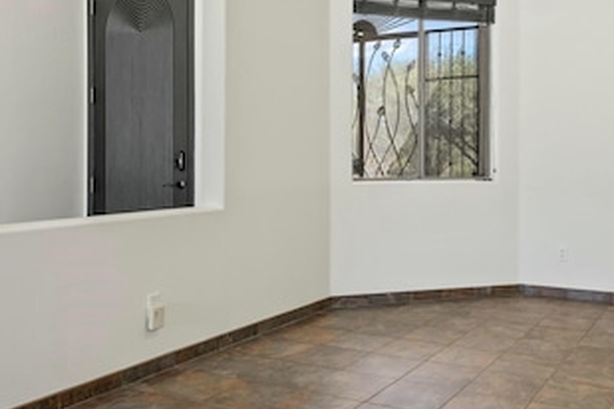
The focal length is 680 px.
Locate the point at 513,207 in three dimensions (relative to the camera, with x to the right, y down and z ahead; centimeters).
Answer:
(161, 3, 517)

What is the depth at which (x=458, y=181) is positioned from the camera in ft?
16.5

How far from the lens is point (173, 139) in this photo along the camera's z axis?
14.3 ft

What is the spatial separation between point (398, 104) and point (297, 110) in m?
1.01

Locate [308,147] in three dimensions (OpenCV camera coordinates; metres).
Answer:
(0.03, -0.38, 4.60)

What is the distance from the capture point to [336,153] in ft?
15.8

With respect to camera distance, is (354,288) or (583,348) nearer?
(583,348)

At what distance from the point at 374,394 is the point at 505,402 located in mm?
604

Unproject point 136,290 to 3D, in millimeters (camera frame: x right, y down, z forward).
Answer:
(-793, 403, 3493)

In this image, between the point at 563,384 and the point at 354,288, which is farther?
the point at 354,288

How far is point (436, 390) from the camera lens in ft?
10.7

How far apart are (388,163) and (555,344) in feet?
6.16

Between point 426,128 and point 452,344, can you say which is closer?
point 452,344

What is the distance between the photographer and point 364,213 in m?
4.90

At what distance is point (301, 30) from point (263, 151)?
874 mm

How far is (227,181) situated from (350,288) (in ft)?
4.65

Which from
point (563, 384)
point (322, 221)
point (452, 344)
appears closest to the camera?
point (563, 384)

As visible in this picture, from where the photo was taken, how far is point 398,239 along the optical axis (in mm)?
4975

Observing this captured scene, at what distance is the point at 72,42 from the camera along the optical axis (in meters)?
5.01

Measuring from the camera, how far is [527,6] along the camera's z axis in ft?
16.5

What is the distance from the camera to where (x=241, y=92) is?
4033 millimetres

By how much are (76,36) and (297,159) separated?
185 cm

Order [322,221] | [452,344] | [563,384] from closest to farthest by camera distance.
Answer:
[563,384] → [452,344] → [322,221]
